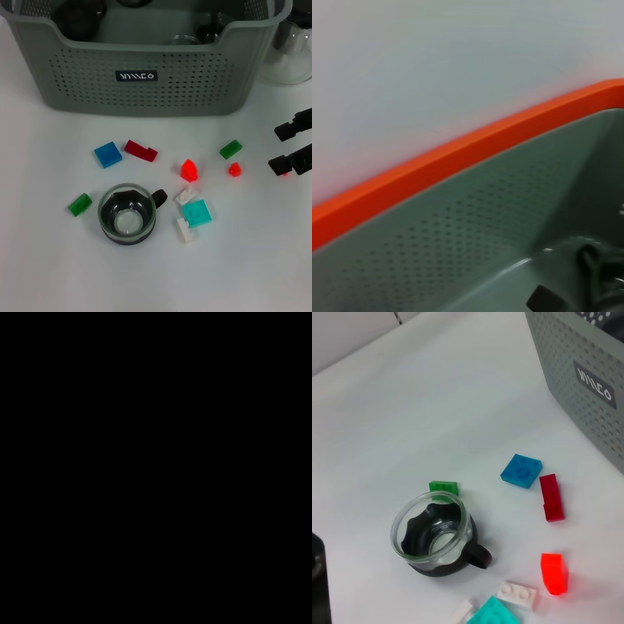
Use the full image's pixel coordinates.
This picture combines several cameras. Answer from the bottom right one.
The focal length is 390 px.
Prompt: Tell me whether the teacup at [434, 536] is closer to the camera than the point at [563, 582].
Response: no

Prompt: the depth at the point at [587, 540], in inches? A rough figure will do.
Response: Close to 14 in.

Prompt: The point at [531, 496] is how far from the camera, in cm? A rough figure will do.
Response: Its depth is about 40 cm.

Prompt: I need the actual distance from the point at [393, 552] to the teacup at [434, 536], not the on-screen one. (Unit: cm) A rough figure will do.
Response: Just about 5 cm.

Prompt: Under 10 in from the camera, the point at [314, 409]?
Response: no

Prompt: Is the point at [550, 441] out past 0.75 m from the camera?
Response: no

